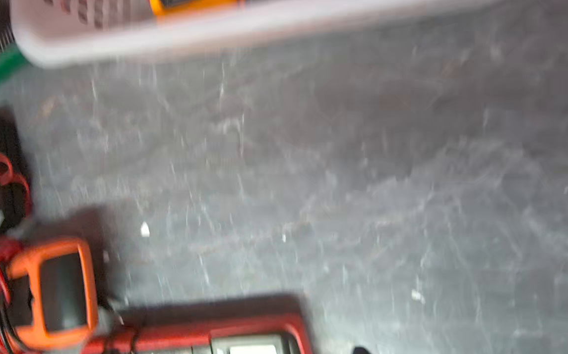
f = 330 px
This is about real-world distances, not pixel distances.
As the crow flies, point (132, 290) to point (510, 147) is 306 mm.
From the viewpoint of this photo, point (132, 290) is 284 mm away.
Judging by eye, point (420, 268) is 247 mm from the camera.
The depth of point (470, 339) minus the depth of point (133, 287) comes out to -45 mm.
